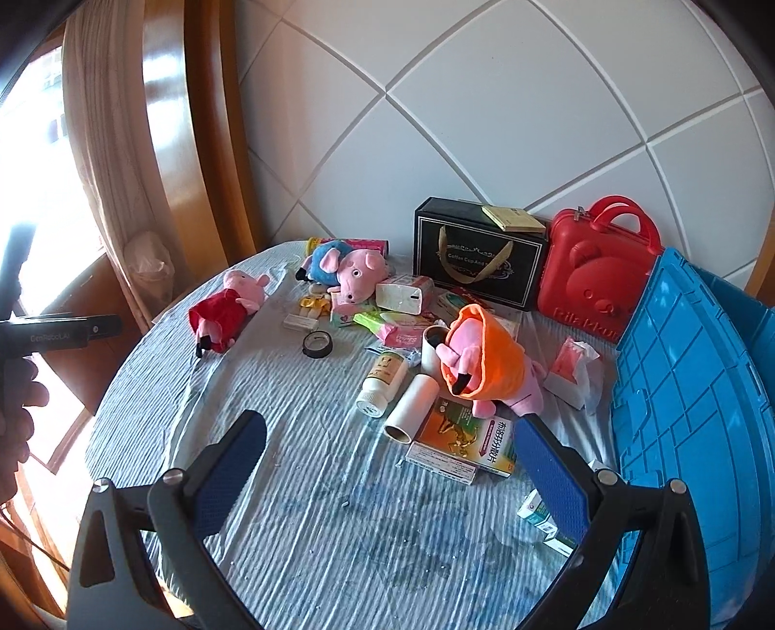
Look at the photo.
Check this for me: is the cardboard tube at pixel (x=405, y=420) wider than 2 cm? Yes or no?
yes
Does the white bottle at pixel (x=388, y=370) measure narrower than 9 cm? Yes or no?
yes
